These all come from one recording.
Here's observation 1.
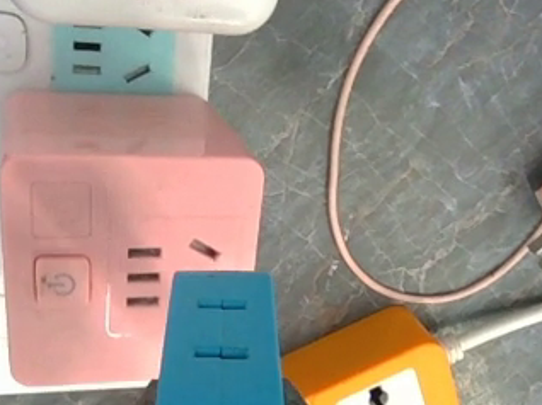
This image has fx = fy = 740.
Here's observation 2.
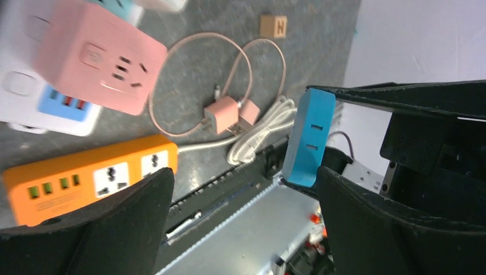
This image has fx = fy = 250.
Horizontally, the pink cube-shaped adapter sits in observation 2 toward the left.
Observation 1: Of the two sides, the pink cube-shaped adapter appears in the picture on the left.
